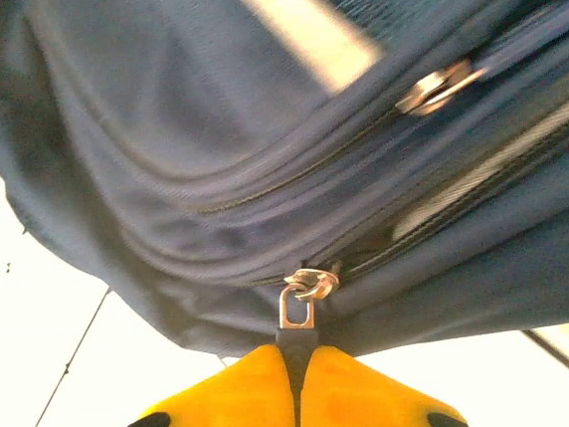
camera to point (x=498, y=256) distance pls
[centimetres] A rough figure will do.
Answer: 9cm.
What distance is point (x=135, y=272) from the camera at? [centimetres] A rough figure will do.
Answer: 13cm.
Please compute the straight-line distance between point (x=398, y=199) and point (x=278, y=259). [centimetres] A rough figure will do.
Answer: 3cm.
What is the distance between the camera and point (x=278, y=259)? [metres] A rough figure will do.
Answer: 0.10m.
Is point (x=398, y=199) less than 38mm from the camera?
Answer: No.
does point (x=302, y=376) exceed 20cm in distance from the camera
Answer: No.
